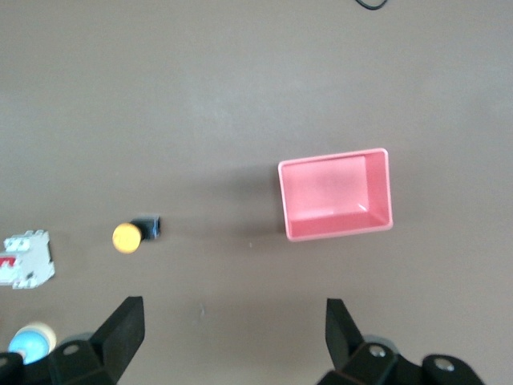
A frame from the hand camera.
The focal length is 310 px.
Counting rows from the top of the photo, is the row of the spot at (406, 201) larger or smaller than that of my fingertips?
Smaller.
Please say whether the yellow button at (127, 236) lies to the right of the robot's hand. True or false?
False.
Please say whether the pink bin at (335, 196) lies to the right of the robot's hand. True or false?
True.
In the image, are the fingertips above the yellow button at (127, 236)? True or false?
False.
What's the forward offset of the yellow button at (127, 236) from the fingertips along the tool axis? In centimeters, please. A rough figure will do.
25
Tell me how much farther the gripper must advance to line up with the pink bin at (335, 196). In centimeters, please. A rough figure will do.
32
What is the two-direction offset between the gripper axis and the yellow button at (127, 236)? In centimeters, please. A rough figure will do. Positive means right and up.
[-16, -3]
